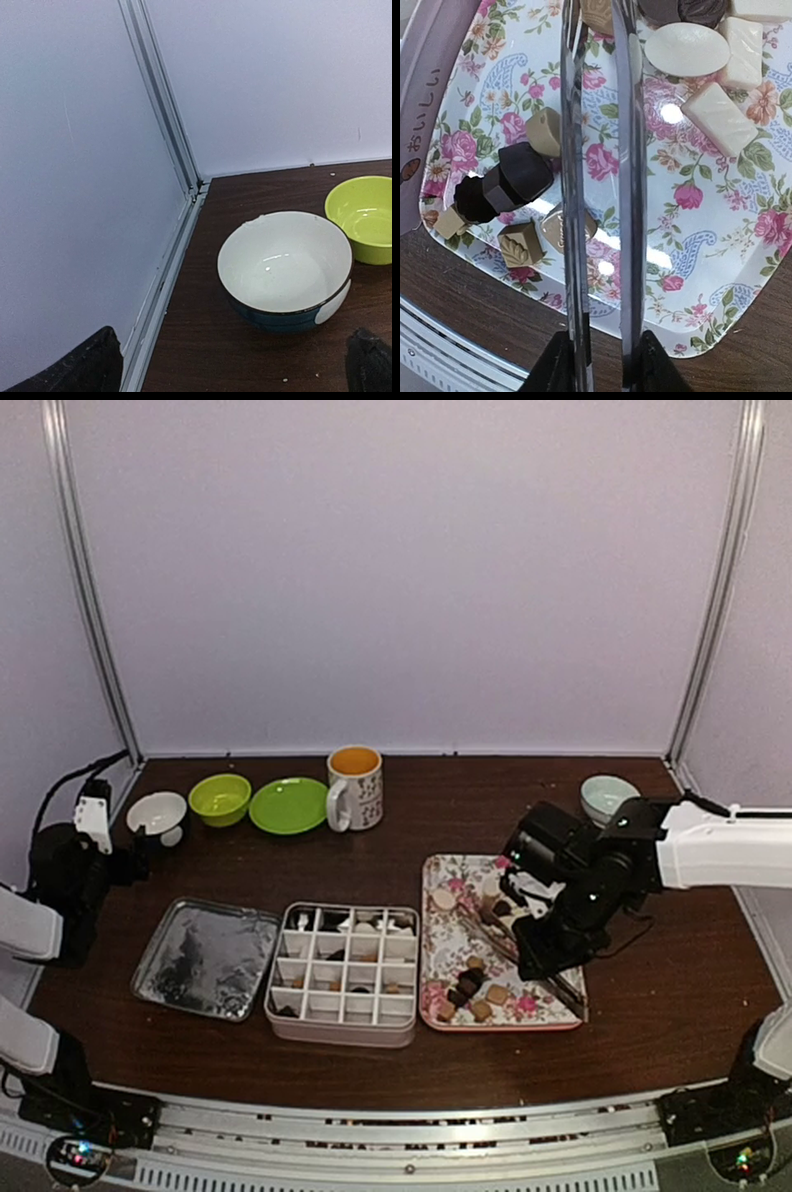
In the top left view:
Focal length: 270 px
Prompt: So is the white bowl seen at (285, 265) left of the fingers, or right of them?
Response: Right.

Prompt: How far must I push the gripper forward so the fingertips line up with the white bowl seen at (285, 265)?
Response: 147 mm.

